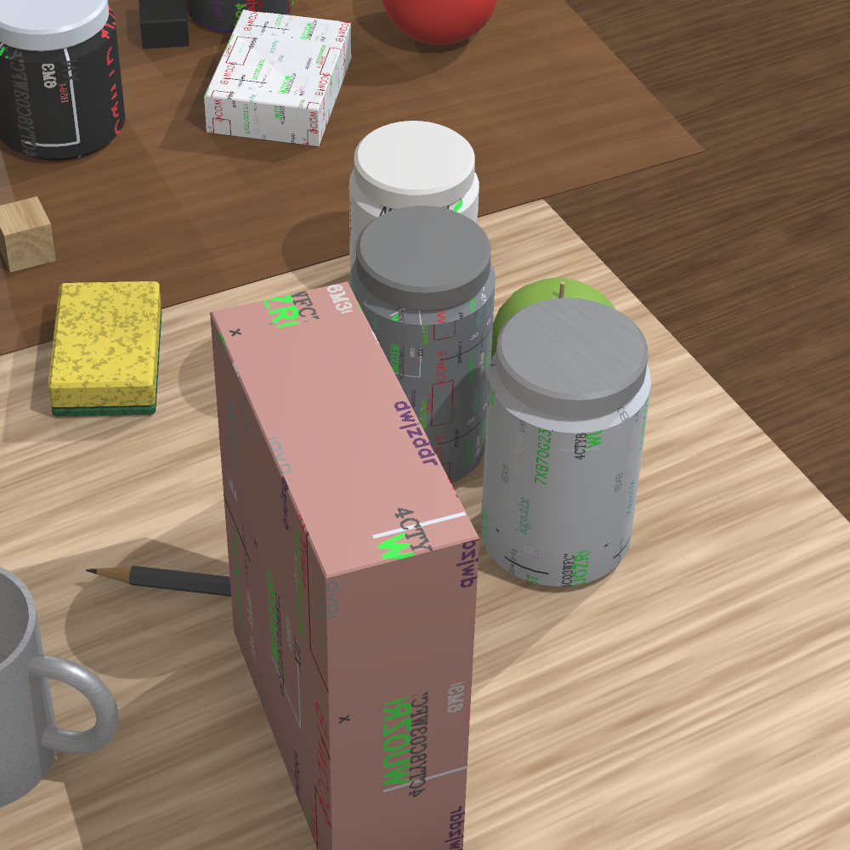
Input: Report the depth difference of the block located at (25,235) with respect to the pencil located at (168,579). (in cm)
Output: 16.3 centimeters
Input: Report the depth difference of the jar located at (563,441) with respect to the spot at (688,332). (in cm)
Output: -158.2 centimeters
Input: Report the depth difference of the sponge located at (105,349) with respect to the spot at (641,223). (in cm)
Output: -157.2 centimeters
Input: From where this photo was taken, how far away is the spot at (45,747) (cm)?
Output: 92.7 centimeters
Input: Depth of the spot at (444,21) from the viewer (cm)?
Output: 131.8 centimeters
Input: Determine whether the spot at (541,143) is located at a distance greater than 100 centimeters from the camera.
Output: Yes
